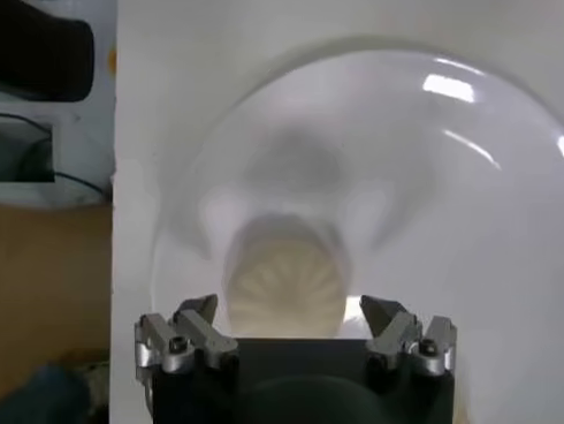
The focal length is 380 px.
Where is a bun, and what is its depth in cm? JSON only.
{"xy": [288, 279], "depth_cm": 26.1}
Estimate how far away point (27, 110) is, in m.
0.760
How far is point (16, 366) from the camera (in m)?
1.022
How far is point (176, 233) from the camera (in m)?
0.250
